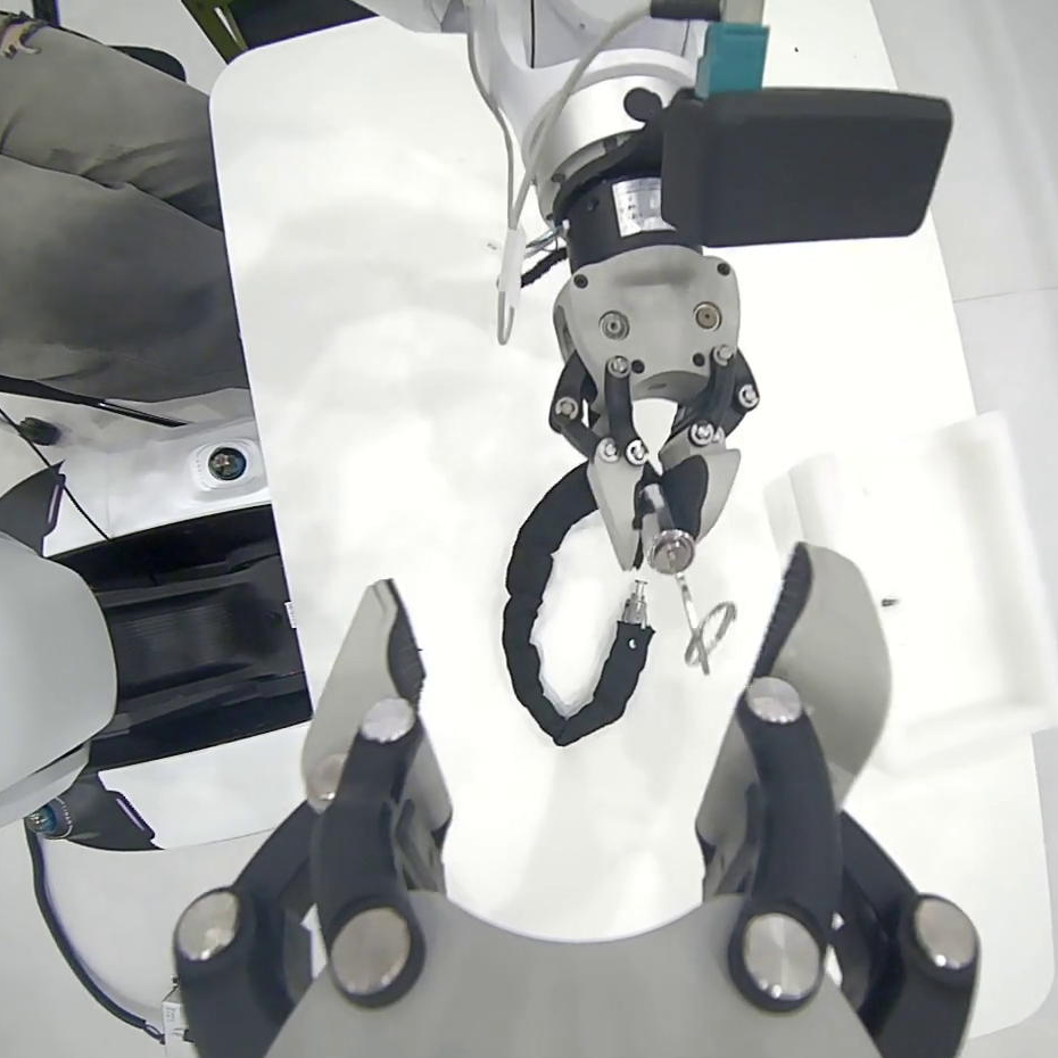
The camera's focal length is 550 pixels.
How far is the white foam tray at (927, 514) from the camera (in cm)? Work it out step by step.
Real size ≈ 26.4 cm
Opposite edges: (881, 445), (961, 762)
Size in pixels = √((961 − 881)² + (762 − 445)²) = 327 px
Distance from the camera = focal length × real size ÷ size in pixels = 550 × 26.4 ÷ 327 = 44.4 cm
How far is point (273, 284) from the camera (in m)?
0.45
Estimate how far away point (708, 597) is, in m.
0.46
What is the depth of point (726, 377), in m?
0.23
